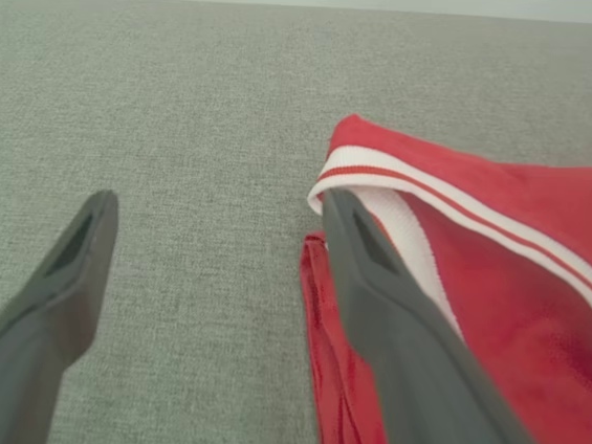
What's the depth to the surface at column 284, row 198? Reply in plain English.
Approximately 22.9 cm.

distance camera the surface at column 463, row 400
Reply in plain English.
Somewhere near 7.2 cm.

Tell me the distance between the camera and the surface at column 413, row 407. Reply in plain English.
The surface at column 413, row 407 sits about 7.5 cm away.

What's the distance to the surface at column 579, row 427 from the camera position? Reply in plain English.
Approximately 14.7 cm.

The surface at column 90, row 285 — depth? Reply in plain English.
That's 8.2 cm.

The surface at column 389, row 314 from the surface at column 413, row 407, distance? Reply in plain English.
Around 1.4 cm, point to point.

